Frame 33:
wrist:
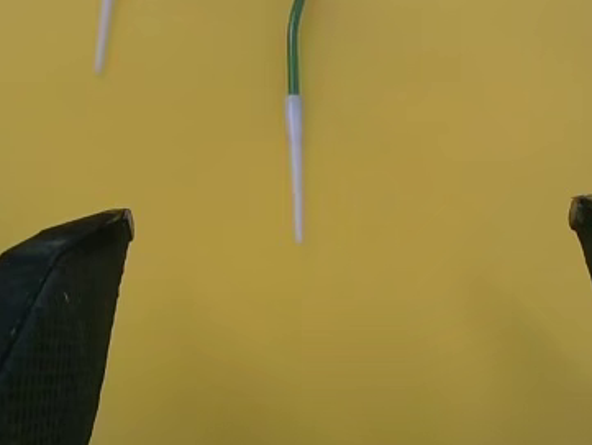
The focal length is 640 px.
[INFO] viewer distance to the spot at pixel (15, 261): 3.0 in
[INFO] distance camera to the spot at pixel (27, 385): 2.6 in
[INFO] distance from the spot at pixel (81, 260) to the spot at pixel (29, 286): 0.5 in
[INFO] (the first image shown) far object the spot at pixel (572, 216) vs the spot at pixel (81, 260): The spot at pixel (572, 216)
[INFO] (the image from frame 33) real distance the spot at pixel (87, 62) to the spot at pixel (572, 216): 5.4 in
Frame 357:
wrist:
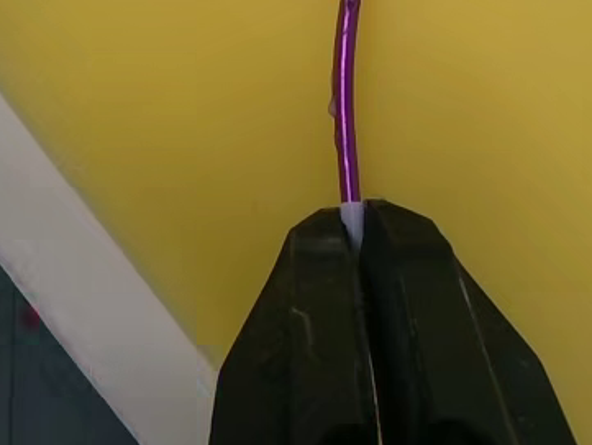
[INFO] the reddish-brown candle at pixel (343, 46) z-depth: 3.6 in
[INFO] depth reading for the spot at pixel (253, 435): 2.5 in
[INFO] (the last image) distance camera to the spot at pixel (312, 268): 3.0 in
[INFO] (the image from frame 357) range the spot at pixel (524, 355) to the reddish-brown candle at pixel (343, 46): 1.9 in
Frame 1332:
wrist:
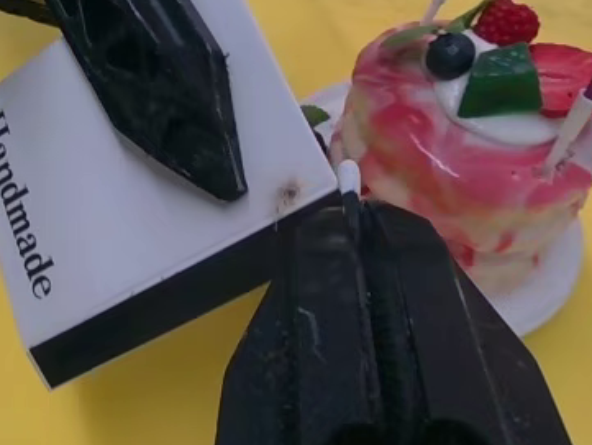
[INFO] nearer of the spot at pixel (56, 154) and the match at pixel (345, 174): The match at pixel (345, 174)
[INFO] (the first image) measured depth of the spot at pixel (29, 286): 2.8 in
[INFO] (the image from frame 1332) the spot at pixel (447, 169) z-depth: 7.1 in
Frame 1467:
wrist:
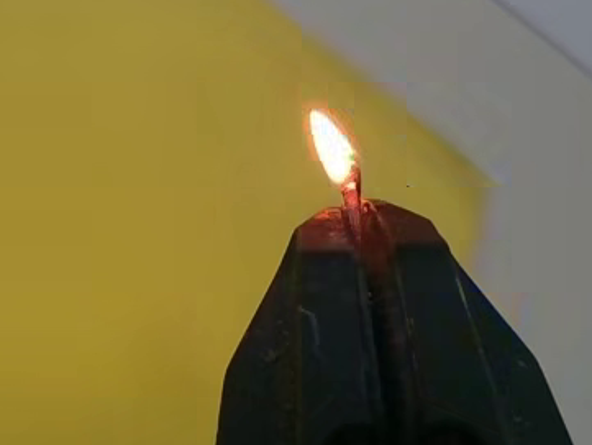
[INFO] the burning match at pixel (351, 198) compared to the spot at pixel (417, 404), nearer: The spot at pixel (417, 404)
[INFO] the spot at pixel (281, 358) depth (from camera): 2.7 in
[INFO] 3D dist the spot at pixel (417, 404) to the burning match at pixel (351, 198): 1.6 in
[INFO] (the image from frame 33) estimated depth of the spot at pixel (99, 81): 7.0 in
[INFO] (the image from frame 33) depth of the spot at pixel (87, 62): 7.1 in
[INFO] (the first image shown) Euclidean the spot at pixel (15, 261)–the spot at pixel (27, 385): 0.6 in
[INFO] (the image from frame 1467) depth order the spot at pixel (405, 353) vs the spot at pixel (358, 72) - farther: The spot at pixel (358, 72)
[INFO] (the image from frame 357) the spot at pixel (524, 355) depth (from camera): 2.7 in
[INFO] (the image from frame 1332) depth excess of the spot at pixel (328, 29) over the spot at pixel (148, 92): 7.0 in
